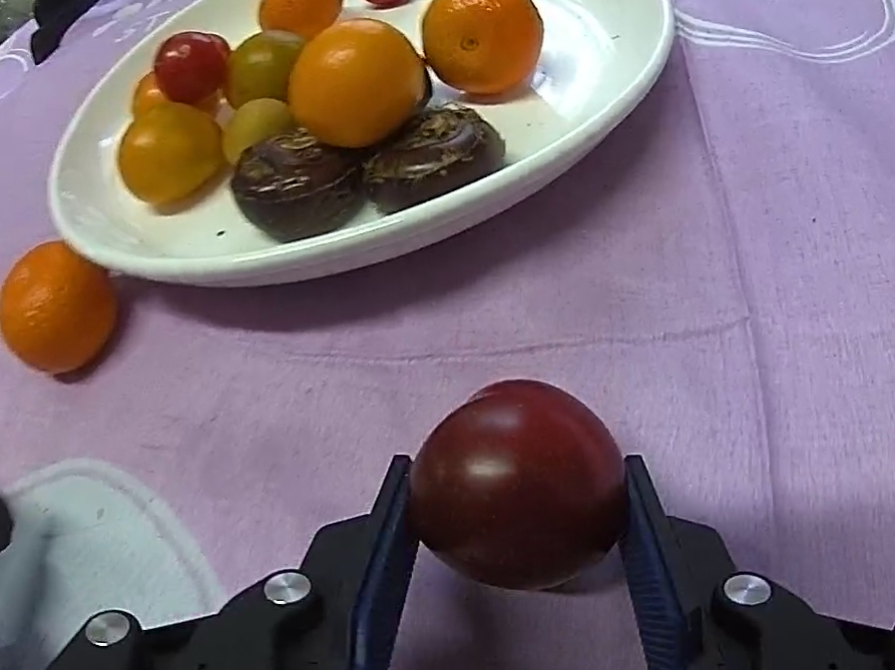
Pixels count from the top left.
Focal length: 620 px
Reading the photo row by row from the bottom, which of the dark red round fruit at 518,495 or the smooth orange round fruit at 56,300 would you reach first?
The dark red round fruit

Suppose the dark red round fruit at 518,495 and the dark red tomato at 190,61 were aligned directly in front of the lens, one behind the other. Which would be hidden, the dark red round fruit at 518,495 or the dark red tomato at 190,61?
The dark red tomato

Suppose a radar at the camera lens pinged once. Would the echo off the dark red tomato at 190,61 arrive after the echo off the dark red round fruit at 518,495?
Yes

Would shoving the smooth orange round fruit at 56,300 rightward bring it closer to the middle of the picture?
Yes

Does the part of the white plate at 607,11 lie within pixel columns 0 to width / 2?
No

